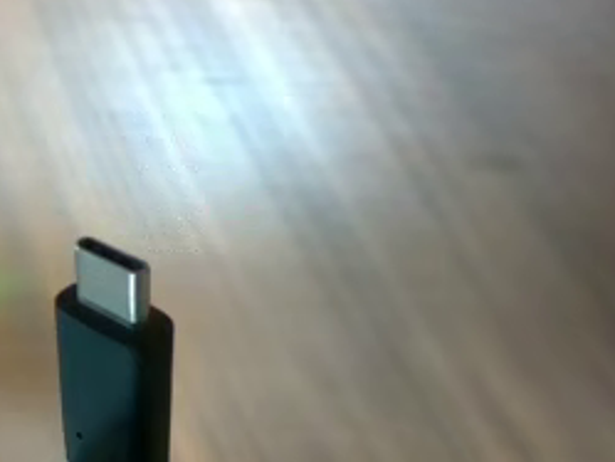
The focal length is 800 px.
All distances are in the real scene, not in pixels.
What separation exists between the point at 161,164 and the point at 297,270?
46 millimetres

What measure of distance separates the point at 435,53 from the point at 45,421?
6.13 inches

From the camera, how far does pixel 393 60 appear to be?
0.151 metres

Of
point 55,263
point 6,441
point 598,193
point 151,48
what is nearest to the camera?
point 598,193

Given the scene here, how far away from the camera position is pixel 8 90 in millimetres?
231

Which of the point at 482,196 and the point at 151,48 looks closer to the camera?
the point at 482,196

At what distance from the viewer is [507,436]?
14.3 cm

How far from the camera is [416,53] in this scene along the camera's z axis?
149mm

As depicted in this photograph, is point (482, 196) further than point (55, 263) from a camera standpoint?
No

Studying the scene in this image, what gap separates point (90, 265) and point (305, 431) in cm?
9.9

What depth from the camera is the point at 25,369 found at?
0.234m

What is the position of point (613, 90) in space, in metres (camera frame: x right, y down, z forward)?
(0.043, -0.021, 0.130)

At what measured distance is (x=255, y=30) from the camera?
17.1 cm

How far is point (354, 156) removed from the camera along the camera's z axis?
158 mm

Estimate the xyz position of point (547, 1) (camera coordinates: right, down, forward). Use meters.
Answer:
(0.036, -0.036, 0.135)

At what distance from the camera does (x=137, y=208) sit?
0.198 metres

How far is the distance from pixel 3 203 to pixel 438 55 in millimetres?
148

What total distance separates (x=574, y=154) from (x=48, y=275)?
147 millimetres

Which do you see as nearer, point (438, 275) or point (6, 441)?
point (438, 275)

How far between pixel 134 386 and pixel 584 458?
0.084 metres

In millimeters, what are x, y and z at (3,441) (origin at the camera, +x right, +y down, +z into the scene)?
(-98, 68, 246)

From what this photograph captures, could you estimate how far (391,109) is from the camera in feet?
0.500

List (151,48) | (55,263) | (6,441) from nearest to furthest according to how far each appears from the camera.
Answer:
(151,48) < (55,263) < (6,441)
